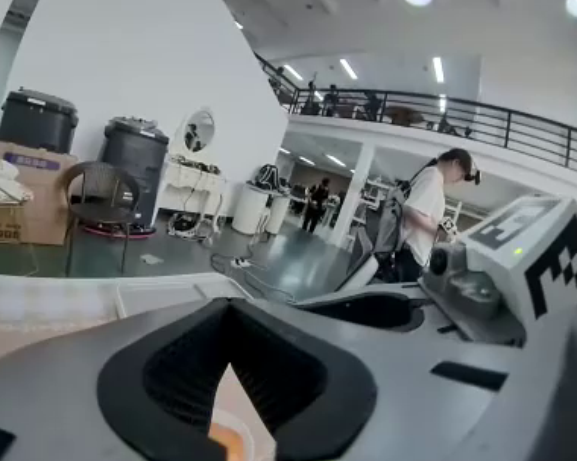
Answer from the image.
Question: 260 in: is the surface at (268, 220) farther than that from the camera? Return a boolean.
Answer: false

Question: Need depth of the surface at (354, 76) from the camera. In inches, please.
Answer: 280.0 in

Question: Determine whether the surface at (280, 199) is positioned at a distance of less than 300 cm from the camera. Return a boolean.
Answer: false

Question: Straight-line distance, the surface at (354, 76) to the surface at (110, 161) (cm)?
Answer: 841.1 cm

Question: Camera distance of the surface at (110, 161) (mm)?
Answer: 1355 mm

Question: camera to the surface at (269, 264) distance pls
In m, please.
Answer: 2.714 m

